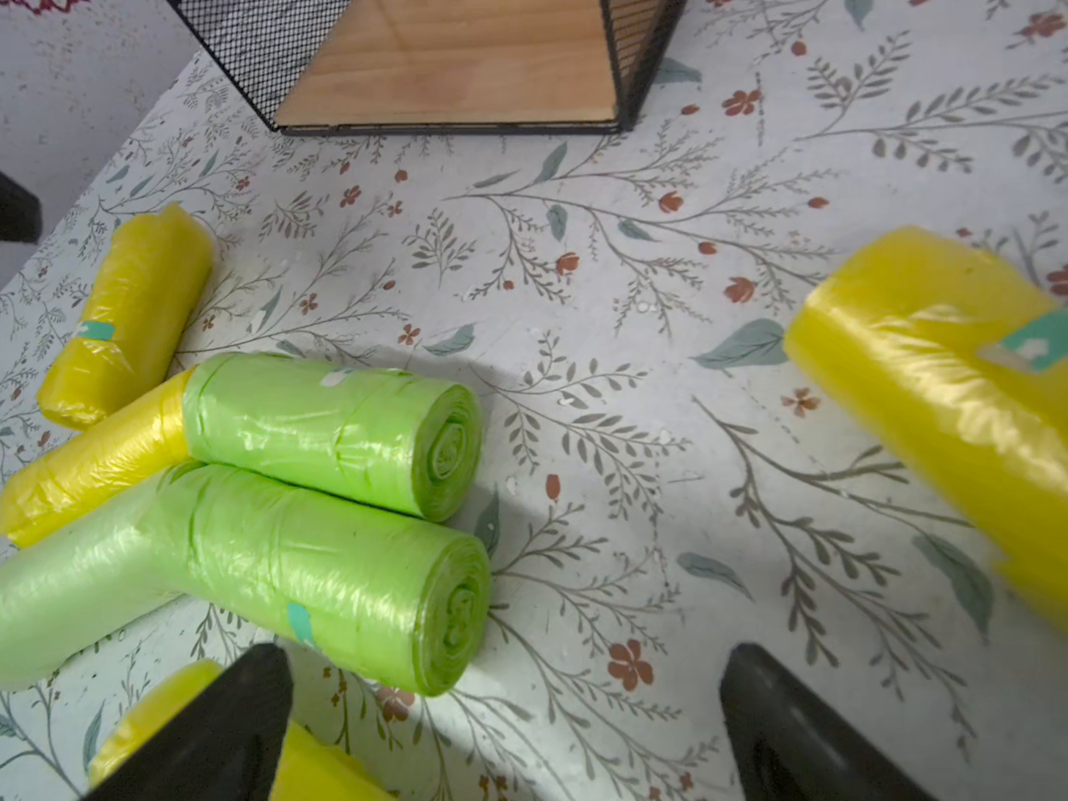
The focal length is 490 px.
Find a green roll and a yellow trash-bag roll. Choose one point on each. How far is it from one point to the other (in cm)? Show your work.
Green roll: at (371, 436), depth ≈ 17.5 cm
Yellow trash-bag roll: at (112, 362), depth ≈ 28.4 cm
Difference in the image plane ≈ 18.2 cm
Depth difference = 28.4 - 17.5 = 10.9 cm
Distance = √(difference in the image plane² + depth difference²) = √(18.2² + 10.9²) = 21.2 cm
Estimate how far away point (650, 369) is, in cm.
20.0
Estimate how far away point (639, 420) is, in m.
0.192
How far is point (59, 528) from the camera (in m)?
0.232
